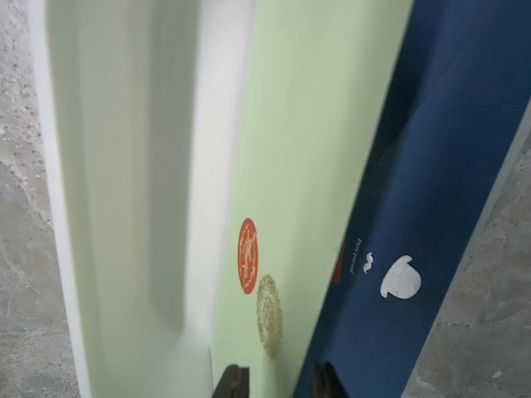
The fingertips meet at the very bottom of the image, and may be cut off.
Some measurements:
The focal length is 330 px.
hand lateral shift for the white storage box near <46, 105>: 7.0 cm left
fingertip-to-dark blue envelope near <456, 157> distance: 9.2 cm
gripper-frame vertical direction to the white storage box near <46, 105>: up
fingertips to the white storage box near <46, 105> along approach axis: 3.8 cm
